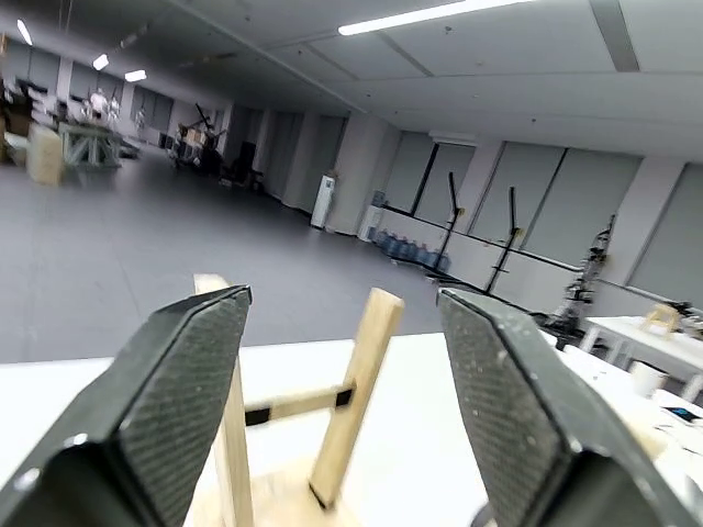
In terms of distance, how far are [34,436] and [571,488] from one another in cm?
46.3

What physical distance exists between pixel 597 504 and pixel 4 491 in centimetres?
7.7

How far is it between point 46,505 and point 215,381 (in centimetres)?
3.7

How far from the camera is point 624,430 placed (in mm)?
49

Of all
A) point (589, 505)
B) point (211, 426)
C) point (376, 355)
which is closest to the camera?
point (589, 505)

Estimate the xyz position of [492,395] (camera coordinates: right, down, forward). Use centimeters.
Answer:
(2.8, 2.3, 6.6)

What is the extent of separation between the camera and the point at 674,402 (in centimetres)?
104.3

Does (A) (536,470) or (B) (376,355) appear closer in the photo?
(A) (536,470)

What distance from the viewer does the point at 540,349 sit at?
0.203 feet

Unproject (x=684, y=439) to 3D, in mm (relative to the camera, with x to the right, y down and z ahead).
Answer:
(807, 384, 793)

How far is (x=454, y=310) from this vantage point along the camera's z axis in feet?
0.277

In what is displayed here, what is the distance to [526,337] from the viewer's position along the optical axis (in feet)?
0.210

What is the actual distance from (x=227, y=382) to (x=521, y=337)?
7.0 centimetres

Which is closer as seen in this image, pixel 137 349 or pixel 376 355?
pixel 137 349

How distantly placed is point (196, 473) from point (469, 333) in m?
0.066

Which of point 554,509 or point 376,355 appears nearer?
point 554,509

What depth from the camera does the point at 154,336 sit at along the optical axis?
6.4 centimetres

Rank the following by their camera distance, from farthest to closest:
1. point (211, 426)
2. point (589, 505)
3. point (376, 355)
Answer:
point (376, 355) → point (211, 426) → point (589, 505)

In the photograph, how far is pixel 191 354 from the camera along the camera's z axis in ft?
0.221

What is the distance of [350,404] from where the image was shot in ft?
0.847

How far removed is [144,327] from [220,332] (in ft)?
0.059

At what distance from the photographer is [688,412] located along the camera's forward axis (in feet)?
3.260

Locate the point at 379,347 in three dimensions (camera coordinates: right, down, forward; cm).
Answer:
(2.0, 4.8, 24.3)
